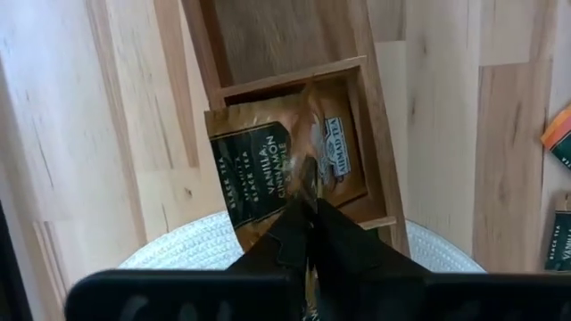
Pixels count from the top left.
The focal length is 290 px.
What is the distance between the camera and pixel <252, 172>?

12.5 centimeters

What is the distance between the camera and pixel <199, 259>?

19.8 centimeters

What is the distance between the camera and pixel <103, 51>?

17.7 centimeters

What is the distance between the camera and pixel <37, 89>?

18.2 centimeters

